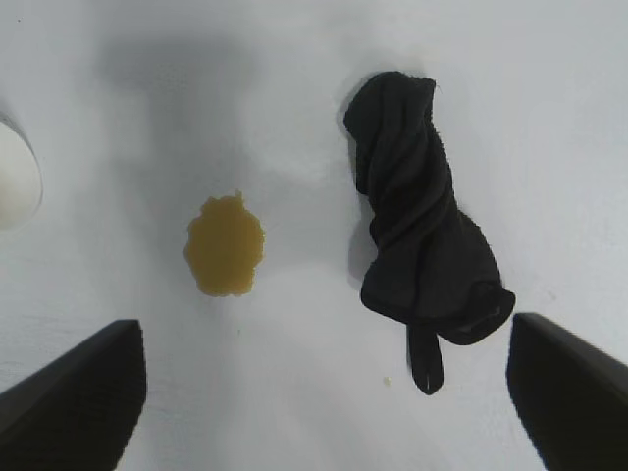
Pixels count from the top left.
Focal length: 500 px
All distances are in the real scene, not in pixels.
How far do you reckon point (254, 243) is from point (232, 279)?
25 mm.
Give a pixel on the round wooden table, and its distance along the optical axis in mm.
Not in the image.
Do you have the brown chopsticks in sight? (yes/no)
No.
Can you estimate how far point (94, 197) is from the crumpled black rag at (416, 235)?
197 mm.
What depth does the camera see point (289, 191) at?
281 mm.
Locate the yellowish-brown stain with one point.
(225, 245)
